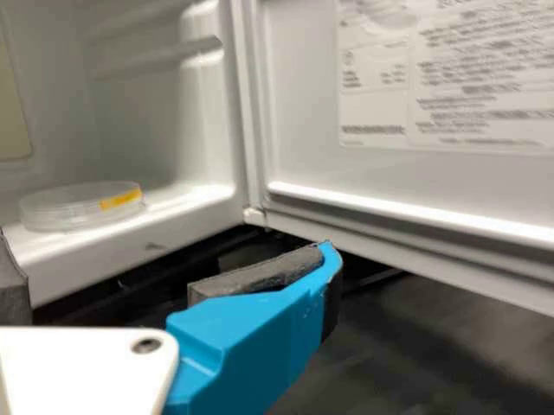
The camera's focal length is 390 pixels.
Estimate the distance between the camera and the point at (228, 204).
38.5 cm.

Estimate depth: the point at (204, 184).
41.1 cm.

Range to the point at (486, 268)?
21.8 cm.

please estimate depth for the point at (519, 130)
19.0 cm.

Is the point at (315, 382) nearer the camera than the point at (270, 224), or is it the reverse?
The point at (315, 382).

How far apart, point to point, are the point at (367, 107) and the point at (315, 382)?
17.4 cm.

How far does the camera sit from the point at (367, 107)?
25.7 cm.

